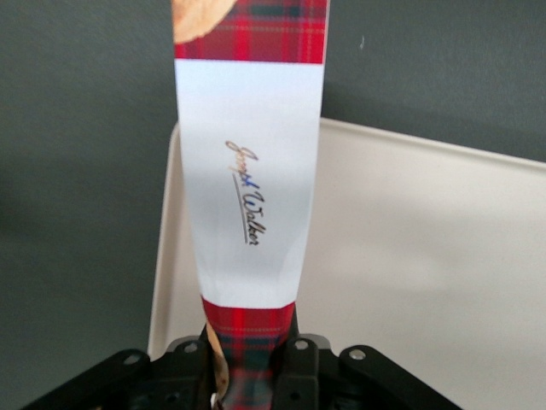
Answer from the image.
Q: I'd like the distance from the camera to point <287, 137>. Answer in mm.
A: 88
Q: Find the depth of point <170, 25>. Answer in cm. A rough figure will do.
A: 22
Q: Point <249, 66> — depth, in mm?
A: 79
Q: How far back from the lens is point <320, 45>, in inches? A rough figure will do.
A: 3
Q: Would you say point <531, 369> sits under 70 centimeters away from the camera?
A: Yes.
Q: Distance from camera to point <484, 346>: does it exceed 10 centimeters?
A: Yes.
